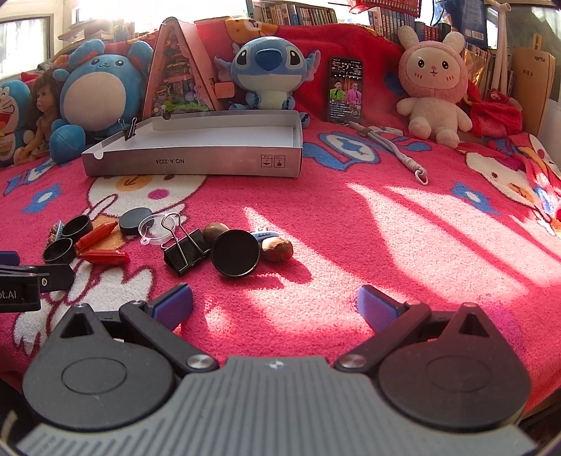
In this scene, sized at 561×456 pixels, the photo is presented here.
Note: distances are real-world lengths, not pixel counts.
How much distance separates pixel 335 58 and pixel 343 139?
248 mm

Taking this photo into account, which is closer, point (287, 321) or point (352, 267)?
point (287, 321)

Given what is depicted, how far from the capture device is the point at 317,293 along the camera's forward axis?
15.9 centimetres

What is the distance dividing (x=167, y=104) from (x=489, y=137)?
722mm

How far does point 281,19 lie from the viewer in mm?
505

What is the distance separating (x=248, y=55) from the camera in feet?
1.354

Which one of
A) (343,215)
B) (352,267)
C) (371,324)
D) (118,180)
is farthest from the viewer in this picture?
(118,180)

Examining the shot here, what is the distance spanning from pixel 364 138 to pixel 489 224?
0.947 ft

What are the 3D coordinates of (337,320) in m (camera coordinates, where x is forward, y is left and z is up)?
(0.141, -0.035, -0.056)

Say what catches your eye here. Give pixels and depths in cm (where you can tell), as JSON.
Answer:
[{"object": "black disc", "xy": [236, 253], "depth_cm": 17.3}, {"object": "black binder clip", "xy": [185, 250], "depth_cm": 17.8}, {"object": "coiled cord", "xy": [404, 159]}]

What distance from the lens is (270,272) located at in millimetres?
176

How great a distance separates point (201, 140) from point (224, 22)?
0.335 m

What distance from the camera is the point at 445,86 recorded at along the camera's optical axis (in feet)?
1.347

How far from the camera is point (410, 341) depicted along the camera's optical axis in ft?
0.225

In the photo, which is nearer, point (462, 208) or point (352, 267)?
point (352, 267)

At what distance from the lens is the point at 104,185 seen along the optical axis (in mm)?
278

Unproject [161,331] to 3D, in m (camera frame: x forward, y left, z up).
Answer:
(0.068, 0.035, -0.033)

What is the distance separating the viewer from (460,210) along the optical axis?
0.799ft
